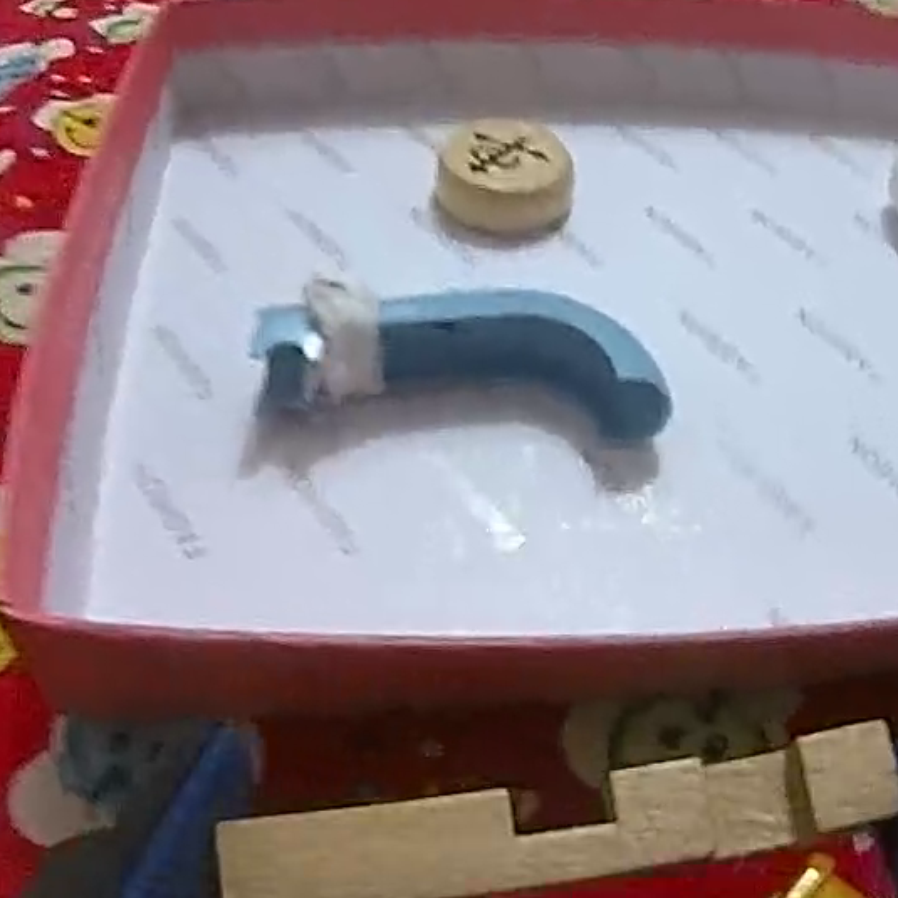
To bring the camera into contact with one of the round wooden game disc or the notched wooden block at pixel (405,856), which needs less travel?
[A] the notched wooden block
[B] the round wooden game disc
A

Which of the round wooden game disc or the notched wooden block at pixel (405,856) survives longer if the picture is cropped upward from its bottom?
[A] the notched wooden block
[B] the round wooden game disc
B

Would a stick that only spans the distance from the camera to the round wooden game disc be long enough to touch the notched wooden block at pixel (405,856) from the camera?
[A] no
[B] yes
B

